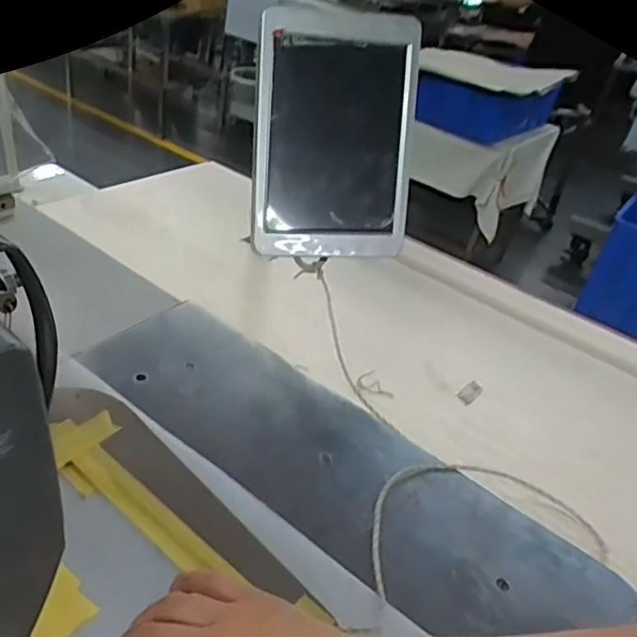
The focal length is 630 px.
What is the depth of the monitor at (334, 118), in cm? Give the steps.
Edge pixels: (339, 7), (325, 259)
True size: about 22.7 cm
Size in pixels = sqrt((339 - 325)^2 + (259 - 7)^2) = 252 px
Depth = focal length * true size / size in pixels = 630 * 22.7 / 252 = 56.8 cm
